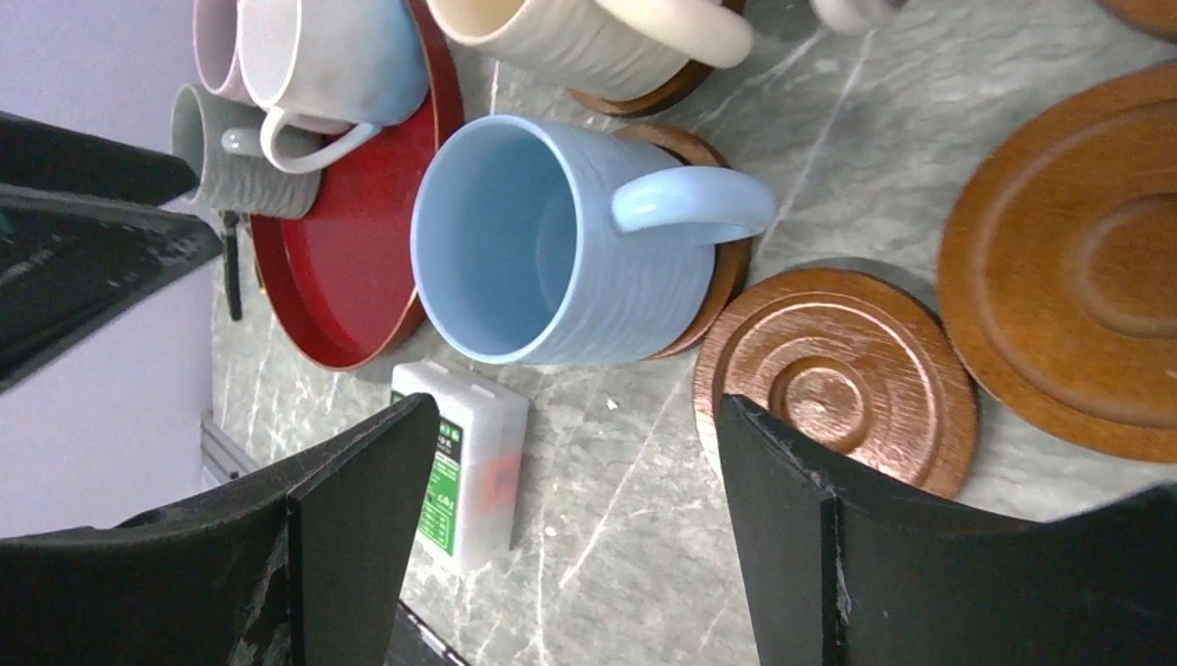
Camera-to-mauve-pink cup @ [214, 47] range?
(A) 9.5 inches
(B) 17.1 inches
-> B
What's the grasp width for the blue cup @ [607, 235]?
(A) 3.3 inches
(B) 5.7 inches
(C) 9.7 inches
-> A
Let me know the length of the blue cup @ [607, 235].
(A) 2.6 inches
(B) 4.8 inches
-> B
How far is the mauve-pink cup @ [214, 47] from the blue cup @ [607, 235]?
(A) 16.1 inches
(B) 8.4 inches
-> A
